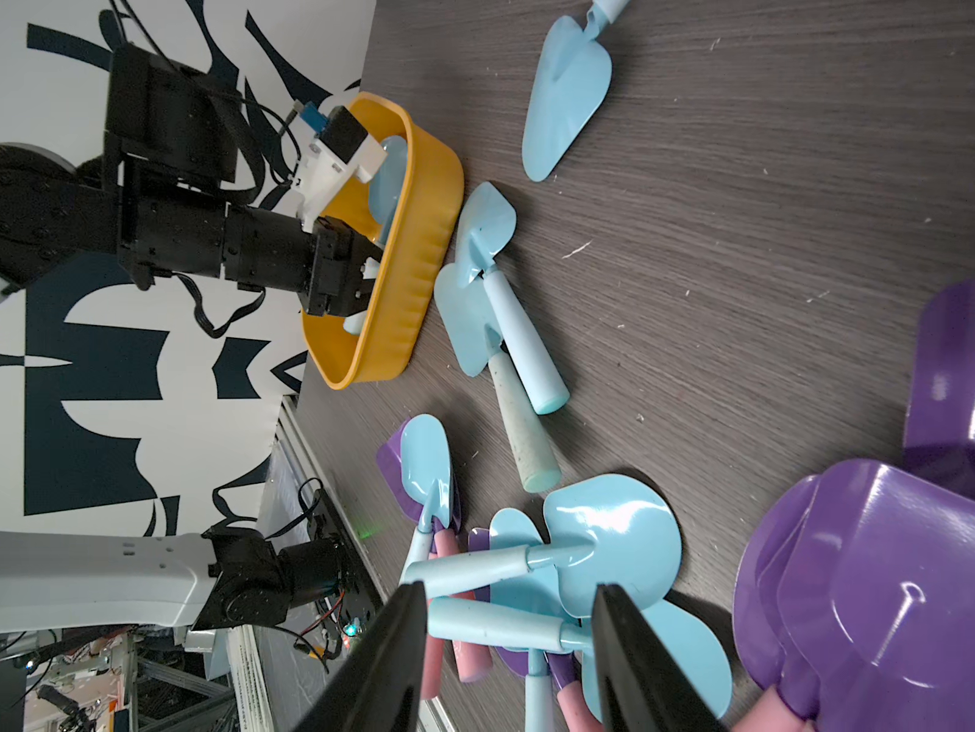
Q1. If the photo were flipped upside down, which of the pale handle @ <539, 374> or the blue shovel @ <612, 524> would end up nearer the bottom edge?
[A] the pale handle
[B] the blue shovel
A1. A

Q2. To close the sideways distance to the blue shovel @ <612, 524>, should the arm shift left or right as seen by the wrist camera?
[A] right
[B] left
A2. A

